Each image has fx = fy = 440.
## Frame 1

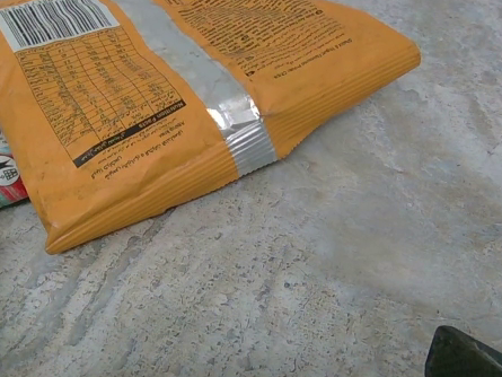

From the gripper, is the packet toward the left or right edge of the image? left
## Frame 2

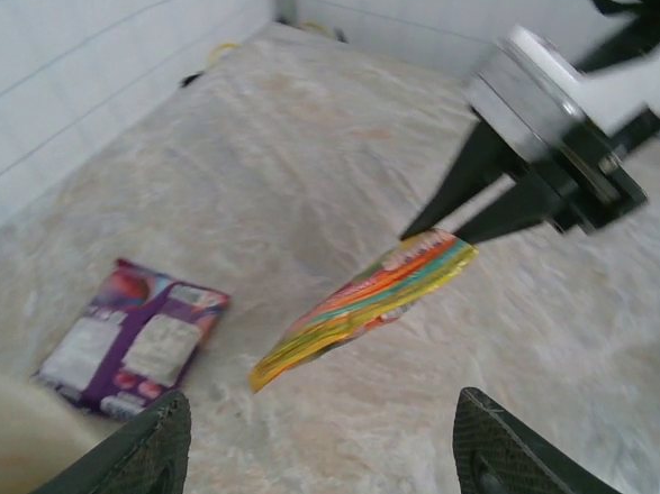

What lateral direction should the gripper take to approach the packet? right
